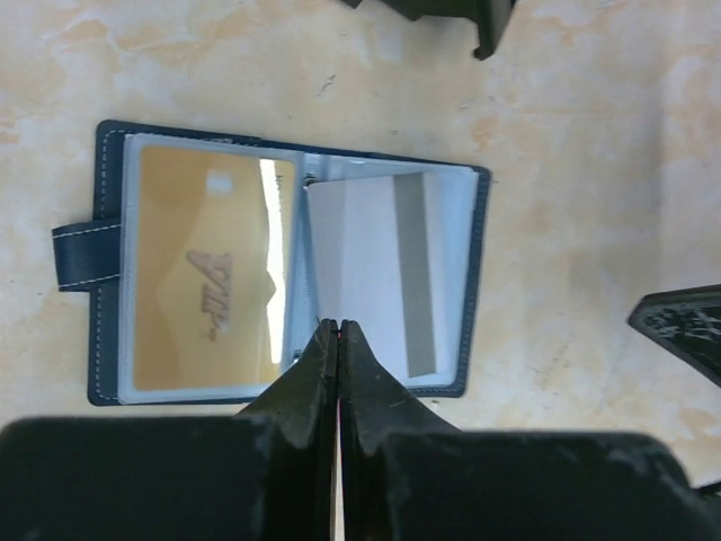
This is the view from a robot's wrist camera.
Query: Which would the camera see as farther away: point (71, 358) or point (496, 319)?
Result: point (496, 319)
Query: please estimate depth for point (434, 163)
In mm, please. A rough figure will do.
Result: 210
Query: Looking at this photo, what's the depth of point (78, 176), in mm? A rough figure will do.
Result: 168
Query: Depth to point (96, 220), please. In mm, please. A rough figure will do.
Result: 169
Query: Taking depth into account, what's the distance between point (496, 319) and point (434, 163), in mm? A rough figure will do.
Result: 79
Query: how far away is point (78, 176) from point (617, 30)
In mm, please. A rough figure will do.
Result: 243
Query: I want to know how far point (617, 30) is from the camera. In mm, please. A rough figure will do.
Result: 231
